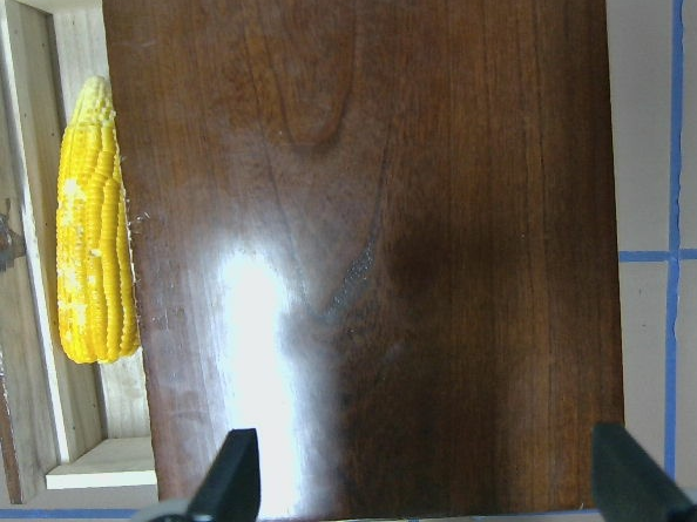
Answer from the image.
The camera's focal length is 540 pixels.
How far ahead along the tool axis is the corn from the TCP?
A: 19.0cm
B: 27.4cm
A
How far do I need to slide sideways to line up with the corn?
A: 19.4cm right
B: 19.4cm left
B
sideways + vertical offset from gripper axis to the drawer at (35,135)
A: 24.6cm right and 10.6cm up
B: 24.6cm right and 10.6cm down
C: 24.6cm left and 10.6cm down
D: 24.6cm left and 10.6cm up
D
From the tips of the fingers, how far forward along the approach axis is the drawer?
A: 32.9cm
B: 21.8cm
B
